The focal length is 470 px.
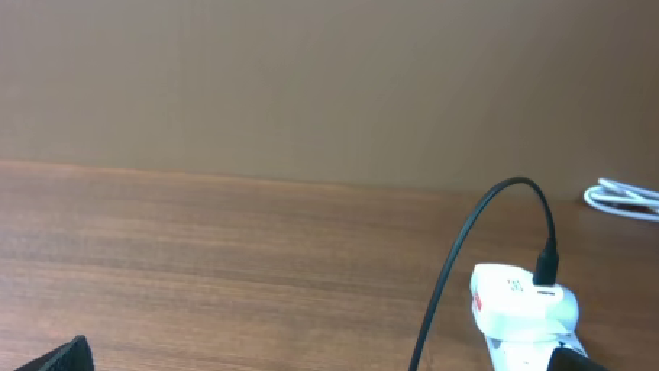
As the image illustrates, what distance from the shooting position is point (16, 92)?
1.971 ft

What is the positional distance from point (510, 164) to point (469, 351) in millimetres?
316

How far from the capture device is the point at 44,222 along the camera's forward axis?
49.7 centimetres

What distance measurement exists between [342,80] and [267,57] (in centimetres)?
9.5

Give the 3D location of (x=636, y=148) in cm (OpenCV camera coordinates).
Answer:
(38.4, -4.6, 59.2)

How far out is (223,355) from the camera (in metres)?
0.341

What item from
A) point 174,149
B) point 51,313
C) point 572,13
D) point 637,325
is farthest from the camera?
point 174,149

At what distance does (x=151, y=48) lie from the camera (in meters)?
0.569

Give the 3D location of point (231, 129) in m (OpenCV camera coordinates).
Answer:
(-0.128, -0.072, 0.607)

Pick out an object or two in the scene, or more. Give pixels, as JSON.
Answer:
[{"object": "cable", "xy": [429, 316]}]

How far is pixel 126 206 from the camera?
53.7cm

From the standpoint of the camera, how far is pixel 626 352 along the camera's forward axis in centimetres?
37.2

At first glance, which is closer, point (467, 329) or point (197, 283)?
point (467, 329)

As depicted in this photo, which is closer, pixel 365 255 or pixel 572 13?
pixel 365 255

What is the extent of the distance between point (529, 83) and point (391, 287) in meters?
0.311

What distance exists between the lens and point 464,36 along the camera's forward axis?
545mm

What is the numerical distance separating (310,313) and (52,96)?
0.461 m

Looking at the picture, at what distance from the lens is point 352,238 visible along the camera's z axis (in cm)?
50.4
